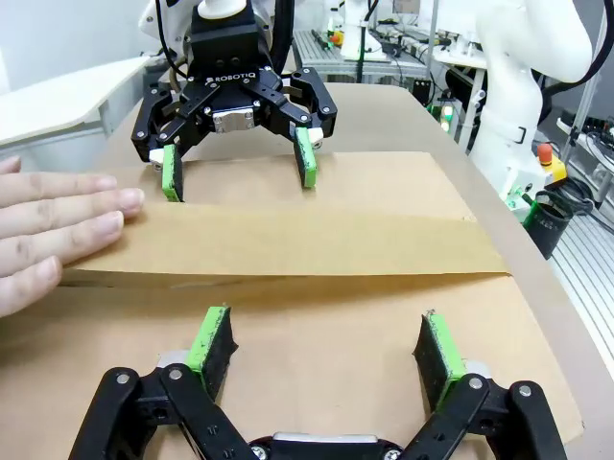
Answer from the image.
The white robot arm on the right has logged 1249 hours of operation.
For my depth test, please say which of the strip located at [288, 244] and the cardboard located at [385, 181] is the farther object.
the cardboard
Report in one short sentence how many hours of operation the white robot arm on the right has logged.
It has logged 1249 hours of operation.
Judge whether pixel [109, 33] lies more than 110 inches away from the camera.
no
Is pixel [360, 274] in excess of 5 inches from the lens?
yes
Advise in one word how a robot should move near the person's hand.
Cautiously
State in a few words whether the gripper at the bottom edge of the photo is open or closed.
It is open.
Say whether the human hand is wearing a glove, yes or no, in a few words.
No, it's bare.
